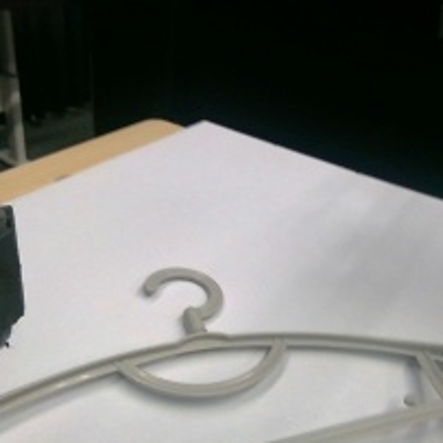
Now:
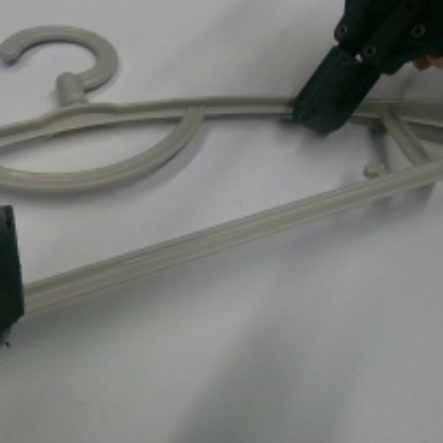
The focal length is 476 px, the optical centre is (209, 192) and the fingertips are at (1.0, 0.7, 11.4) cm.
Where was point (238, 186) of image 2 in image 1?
[313, 404]
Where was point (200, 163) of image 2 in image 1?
[285, 383]
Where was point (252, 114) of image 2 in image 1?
[320, 347]
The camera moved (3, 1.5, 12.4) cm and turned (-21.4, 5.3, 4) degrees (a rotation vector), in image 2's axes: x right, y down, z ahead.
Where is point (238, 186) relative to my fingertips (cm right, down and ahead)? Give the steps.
In image 1: (313, 404)
Lens distortion: small
Without the rotation = (313, 404) rotated by (21.4, -5.3, -4) degrees = (268, 207)
Shift in x = 268 - 238 = 30 px
Pixels from centre = 268 - 209 = 59 px
Depth = (focal length * move right - pixels from centre * move ahead) / shift = (476 * 3 - 59 * 12.4) / 30 = (1428 - 731.6) / 30 = 696.4 / 30 = 23.2 cm
Right of the camera = (x - centre x) * depth / focal length = (238 - 209) * 23.2 / 476 = 1.4 cm
Down from the camera = (y - centre y) * depth / focal length = (186 - 192) * 23.2 / 476 = -0.3 cm
Offset = (right, down, depth) - fingertips = (1.4, -0.3, 23.2) - (1.0, 0.7, 11.4) = (0.4, -1.0, 11.8) cm
Between the fingers? no
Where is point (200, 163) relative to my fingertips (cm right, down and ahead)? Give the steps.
In image 1: (285, 383)
Lens distortion: small
Without the rotation = (285, 383) rotated by (21.4, -5.3, -4) degrees = (242, 191)
Shift in x = 242 - 200 = 42 px
Pixels from centre = 242 - 209 = 33 px
Depth = (focal length * move right - pixels from centre * move ahead) / shift = (476 * 3 - 33 * 12.4) / 42 = (1428 - 409.2) / 42 = 1018.8 / 42 = 24.3 cm
Right of the camera = (x - centre x) * depth / focal length = (200 - 209) * 24.3 / 476 = -0.5 cm
Down from the camera = (y - centre y) * depth / focal length = (163 - 192) * 24.3 / 476 = -1.5 cm
Offset = (right, down, depth) - fingertips = (-0.5, -1.5, 24.3) - (1.0, 0.7, 11.4) = (-1.5, -2.2, 12.9) cm
Between the fingers? no
